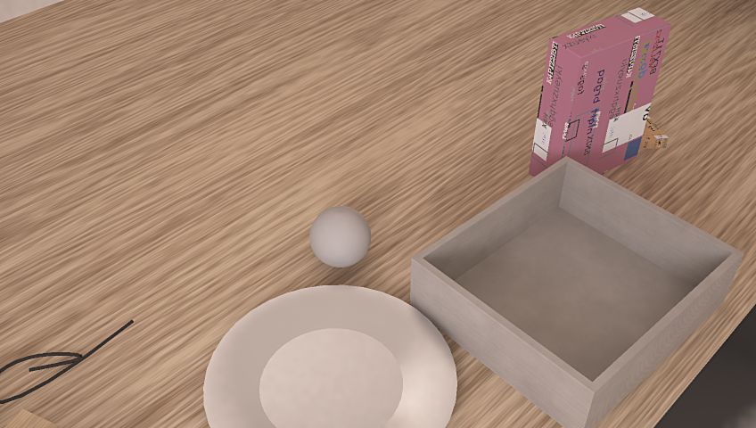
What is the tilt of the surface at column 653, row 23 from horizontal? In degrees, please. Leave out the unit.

0

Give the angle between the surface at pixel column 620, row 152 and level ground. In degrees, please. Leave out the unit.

90

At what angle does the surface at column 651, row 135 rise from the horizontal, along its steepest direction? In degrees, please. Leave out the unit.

8

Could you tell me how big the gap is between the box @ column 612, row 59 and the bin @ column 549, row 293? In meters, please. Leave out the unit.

0.014

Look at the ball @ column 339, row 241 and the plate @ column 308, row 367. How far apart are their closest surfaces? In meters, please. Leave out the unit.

0.024

